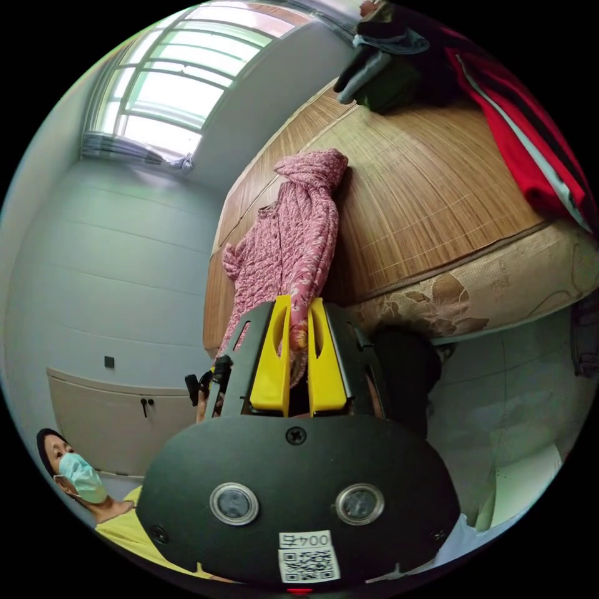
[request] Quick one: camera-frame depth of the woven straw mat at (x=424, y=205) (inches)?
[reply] 10.0 inches
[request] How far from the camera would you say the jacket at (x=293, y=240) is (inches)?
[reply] 19.3 inches
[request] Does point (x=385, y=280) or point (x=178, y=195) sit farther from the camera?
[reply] point (x=178, y=195)
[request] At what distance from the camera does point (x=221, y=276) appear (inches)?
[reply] 40.5 inches
